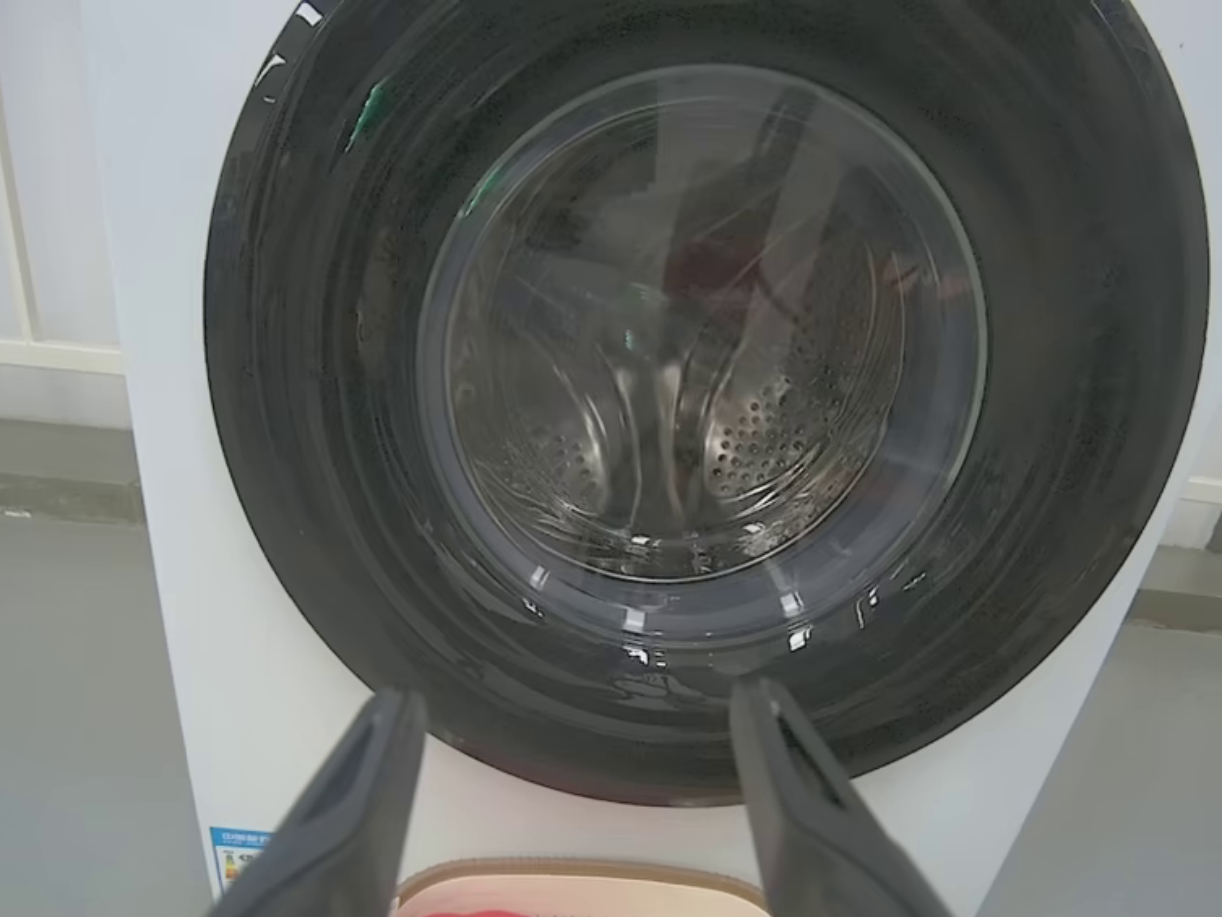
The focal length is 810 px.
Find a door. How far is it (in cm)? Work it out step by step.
Location: (1104, 327)
Edges: (213, 403), (1191, 403)
Apparent span = 1191 − 213 = 978 px
Actual span ≈ 45.8 cm
Distance = focal length × actual span ÷ apparent span = 810 × 45.8 ÷ 978 = 37.9 cm
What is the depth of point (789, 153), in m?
0.368
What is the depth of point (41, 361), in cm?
114.8
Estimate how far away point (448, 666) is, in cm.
44.6
